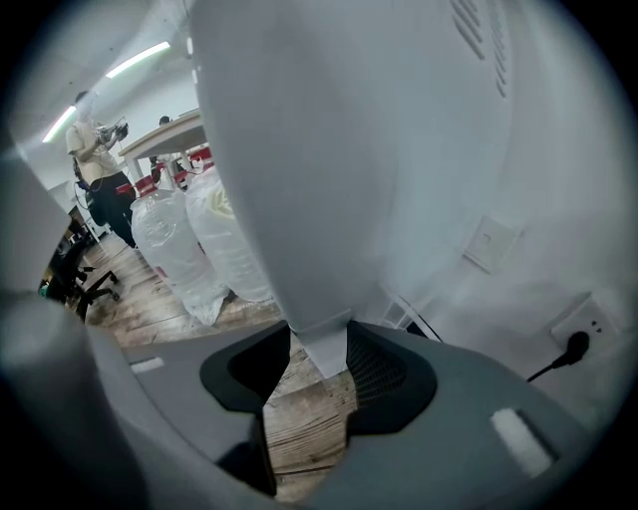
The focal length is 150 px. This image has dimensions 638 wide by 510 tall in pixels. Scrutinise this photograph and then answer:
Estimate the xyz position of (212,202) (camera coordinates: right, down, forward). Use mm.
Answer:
(-248, -112, 300)

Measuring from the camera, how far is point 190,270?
42.7 centimetres

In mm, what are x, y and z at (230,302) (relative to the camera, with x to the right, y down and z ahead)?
(-345, 203, 522)

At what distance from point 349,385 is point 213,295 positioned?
564 mm

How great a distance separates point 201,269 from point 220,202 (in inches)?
11.92

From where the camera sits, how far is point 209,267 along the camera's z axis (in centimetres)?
48.0

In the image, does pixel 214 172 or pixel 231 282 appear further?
pixel 231 282

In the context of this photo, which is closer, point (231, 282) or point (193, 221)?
point (193, 221)

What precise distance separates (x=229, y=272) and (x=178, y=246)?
18.4 centimetres

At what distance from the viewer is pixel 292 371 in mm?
343

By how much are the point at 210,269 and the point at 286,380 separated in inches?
17.63

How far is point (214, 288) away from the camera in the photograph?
1.679 ft

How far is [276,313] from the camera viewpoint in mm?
490

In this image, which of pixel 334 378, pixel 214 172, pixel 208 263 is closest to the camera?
pixel 214 172

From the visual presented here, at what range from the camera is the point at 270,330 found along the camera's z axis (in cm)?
7.4

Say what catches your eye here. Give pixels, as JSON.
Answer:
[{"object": "wall socket", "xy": [596, 317]}, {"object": "cabinet door", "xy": [324, 344]}]

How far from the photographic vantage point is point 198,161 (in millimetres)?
297

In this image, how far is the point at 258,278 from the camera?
0.469 metres
